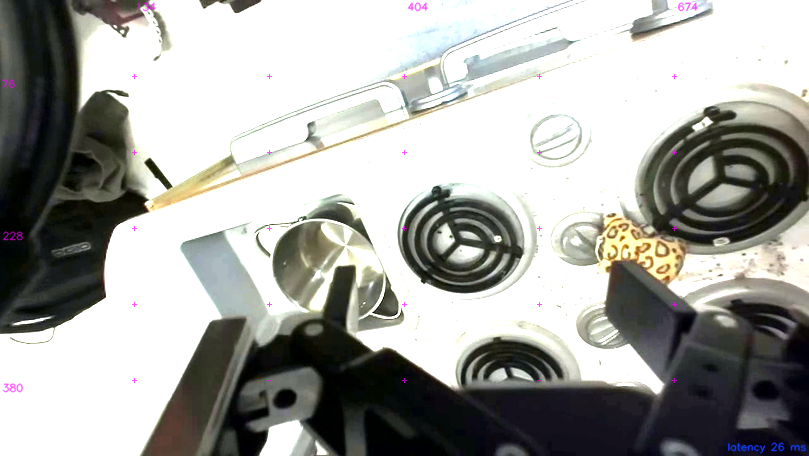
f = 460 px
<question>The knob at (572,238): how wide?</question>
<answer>0.038 m.</answer>
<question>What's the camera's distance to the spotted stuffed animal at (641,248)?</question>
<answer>0.358 m.</answer>
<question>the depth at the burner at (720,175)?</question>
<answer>0.346 m.</answer>
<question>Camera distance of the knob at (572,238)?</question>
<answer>0.395 m.</answer>
